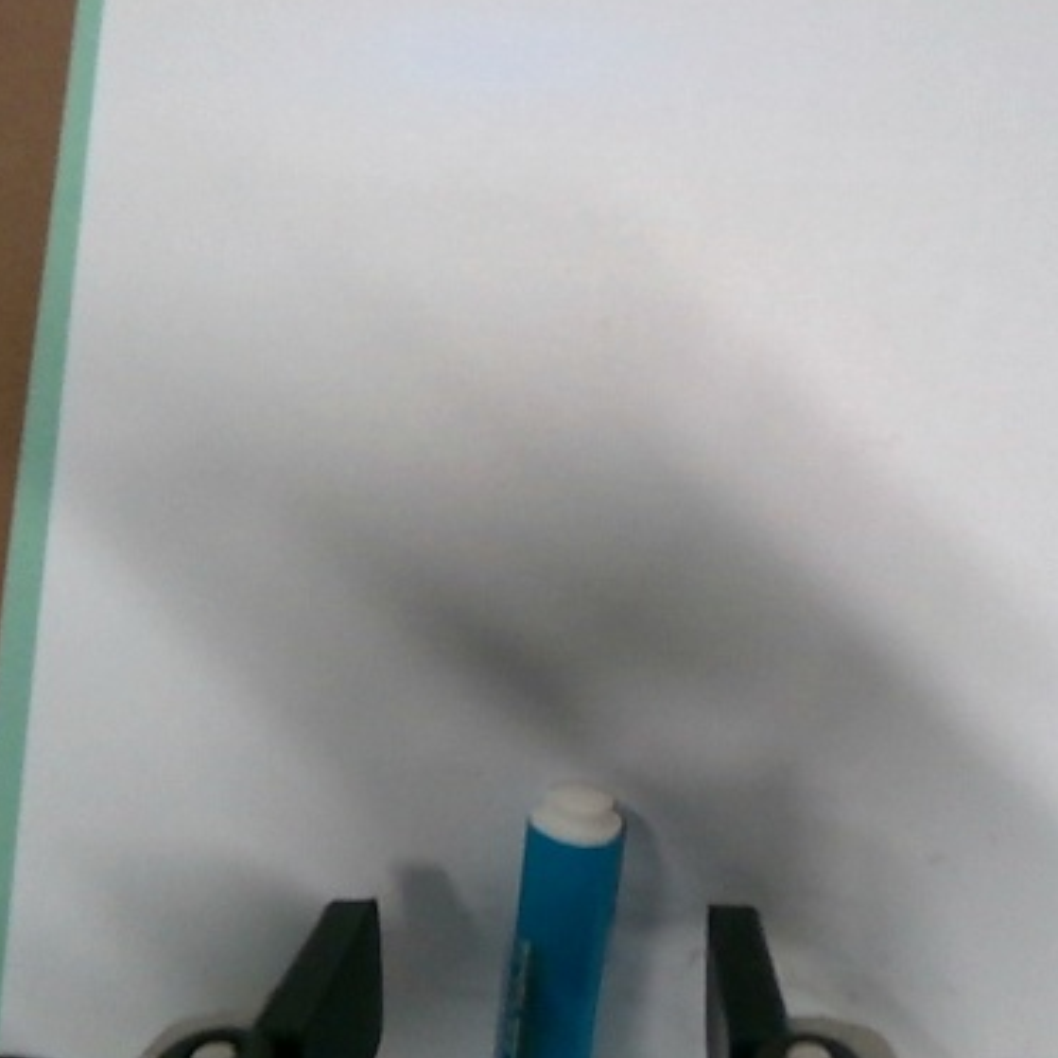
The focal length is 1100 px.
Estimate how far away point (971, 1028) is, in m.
0.191
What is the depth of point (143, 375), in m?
0.180
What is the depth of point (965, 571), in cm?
18.0
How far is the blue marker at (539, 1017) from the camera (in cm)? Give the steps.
Actual size ≈ 1.5 cm
Endpoints: (503, 1012), (595, 1025)
Size in the image = √((595 − 503)² + (1025 − 1012)²) = 93 px
Distance = focal length × actual size ÷ size in the image = 1100 × 1.5 ÷ 93 = 17.7 cm
